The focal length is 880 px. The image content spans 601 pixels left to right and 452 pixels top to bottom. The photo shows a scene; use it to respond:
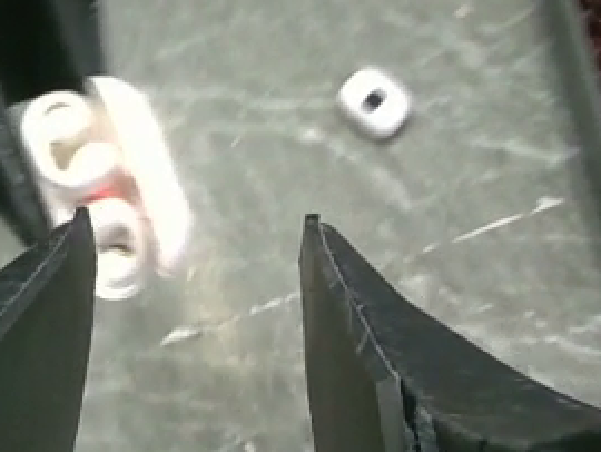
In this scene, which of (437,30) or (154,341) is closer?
(154,341)

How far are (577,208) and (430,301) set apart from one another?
147 mm

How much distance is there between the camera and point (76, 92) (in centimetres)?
28.2

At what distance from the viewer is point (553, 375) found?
2.135ft

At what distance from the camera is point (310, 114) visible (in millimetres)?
682

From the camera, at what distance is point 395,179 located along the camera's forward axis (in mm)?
677

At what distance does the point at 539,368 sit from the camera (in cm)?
65.1

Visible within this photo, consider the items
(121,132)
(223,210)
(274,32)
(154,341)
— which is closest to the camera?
(121,132)

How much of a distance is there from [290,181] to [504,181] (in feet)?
0.554

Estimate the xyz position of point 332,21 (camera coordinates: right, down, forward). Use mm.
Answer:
(26, -169, 714)

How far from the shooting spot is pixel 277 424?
1.970 ft

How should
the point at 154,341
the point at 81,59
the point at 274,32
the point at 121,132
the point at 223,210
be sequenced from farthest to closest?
the point at 274,32 > the point at 223,210 > the point at 154,341 > the point at 81,59 > the point at 121,132

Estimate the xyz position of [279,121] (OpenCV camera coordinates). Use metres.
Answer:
(-0.017, -0.081, 0.674)

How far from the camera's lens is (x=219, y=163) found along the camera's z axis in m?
0.653

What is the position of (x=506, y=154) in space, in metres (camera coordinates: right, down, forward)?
(0.161, -0.057, 0.703)

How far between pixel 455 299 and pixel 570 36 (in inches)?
8.91

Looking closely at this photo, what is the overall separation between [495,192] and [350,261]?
58.4 centimetres

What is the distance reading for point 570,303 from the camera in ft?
2.207

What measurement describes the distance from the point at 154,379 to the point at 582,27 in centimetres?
41.6

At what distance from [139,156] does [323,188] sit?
0.412 metres

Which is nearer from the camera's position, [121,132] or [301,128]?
[121,132]

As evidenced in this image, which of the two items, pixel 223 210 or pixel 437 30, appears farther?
pixel 437 30

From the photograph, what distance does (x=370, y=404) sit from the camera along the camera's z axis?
77mm
